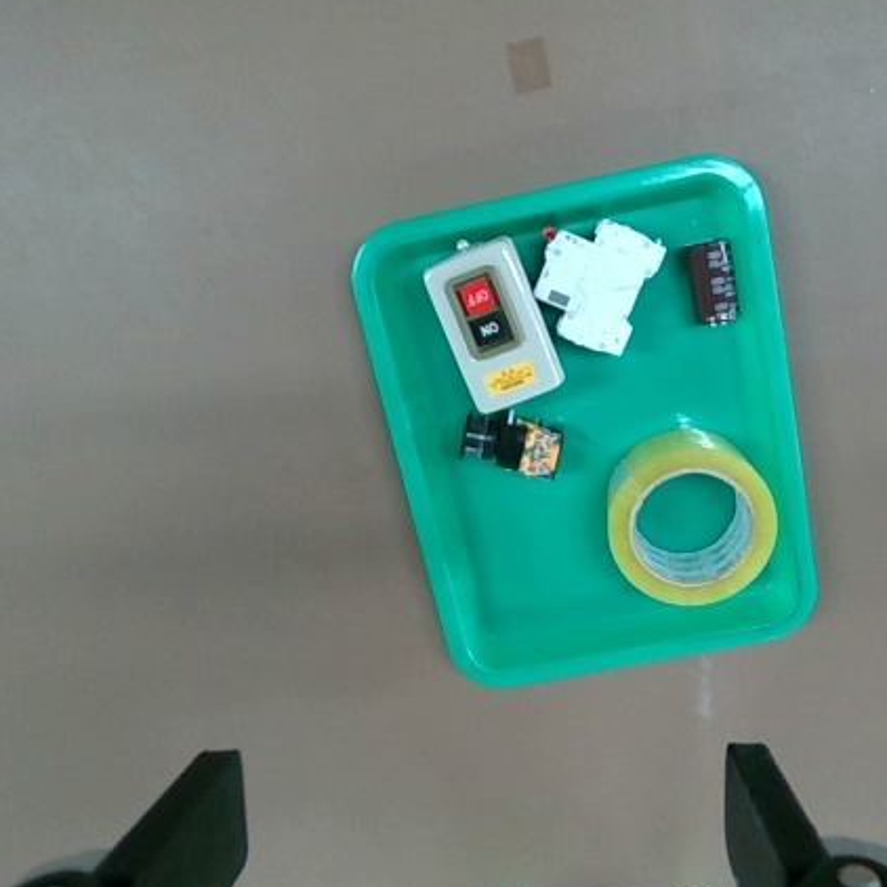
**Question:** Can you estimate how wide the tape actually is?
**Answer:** 11.0 centimetres

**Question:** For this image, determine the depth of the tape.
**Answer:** I'd say 53.7 centimetres.

